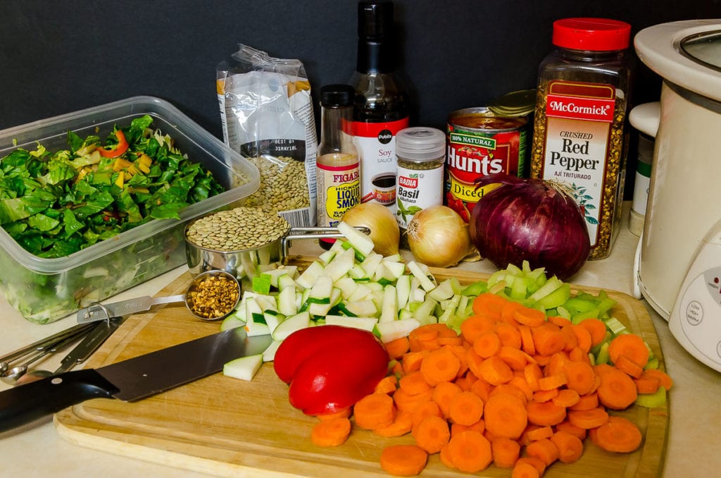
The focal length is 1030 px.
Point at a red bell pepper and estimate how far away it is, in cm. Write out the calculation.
Location: (329, 367)
Opposite edges: (277, 375), (389, 359)
Apparent size = √((389 − 277)² + (375 − 359)²) = 113 px
Real size ≈ 7.8 cm
Distance from the camera = focal length × real size ÷ apparent size = 1030 × 7.8 ÷ 113 = 71.1 cm
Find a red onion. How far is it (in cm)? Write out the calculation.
Location: (529, 226)
Opposite edges: (477, 203), (590, 250)
Apparent size = √((590 − 477)² + (250 − 203)²) = 122 px
Real size ≈ 9.8 cm
Distance from the camera = focal length × real size ÷ apparent size = 1030 × 9.8 ÷ 122 = 82.7 cm
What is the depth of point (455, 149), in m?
0.889
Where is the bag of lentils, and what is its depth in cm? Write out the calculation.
Location: (272, 129)
Opposite edges: (245, 46), (301, 226)
Apparent size = √((301 − 245)² + (226 − 46)²) = 189 px
Real size ≈ 17.1 cm
Distance from the camera = focal length × real size ÷ apparent size = 1030 × 17.1 ÷ 189 = 93.2 cm
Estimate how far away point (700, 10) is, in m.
0.892
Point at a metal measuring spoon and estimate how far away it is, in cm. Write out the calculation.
Location: (151, 302)
Opposite edges: (77, 318), (239, 286)
Apparent size = √((239 − 77)² + (318 − 286)²) = 165 px
Real size ≈ 12.9 cm
Distance from the camera = focal length × real size ÷ apparent size = 1030 × 12.9 ÷ 165 = 80.5 cm
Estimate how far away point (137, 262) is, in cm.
86.6
